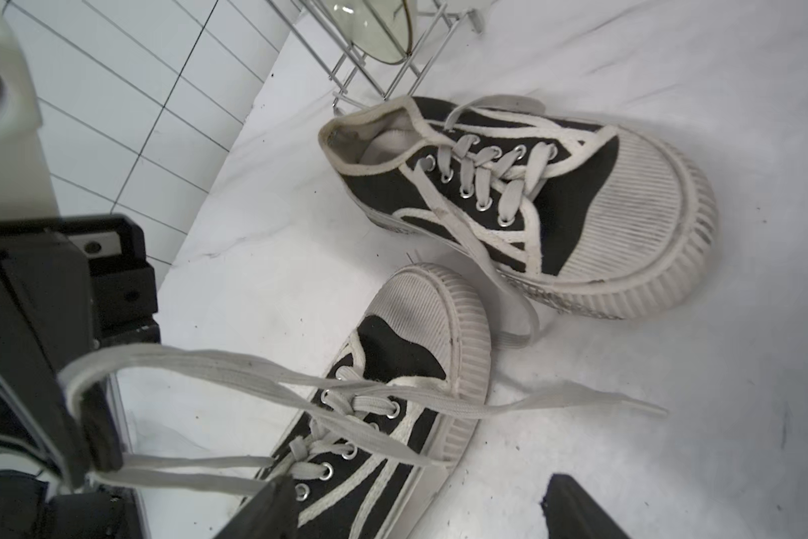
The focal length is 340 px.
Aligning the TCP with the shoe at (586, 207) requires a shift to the right.
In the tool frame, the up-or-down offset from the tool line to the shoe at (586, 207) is 5.3 centimeters up.
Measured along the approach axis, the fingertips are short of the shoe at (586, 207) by 10.1 centimeters.
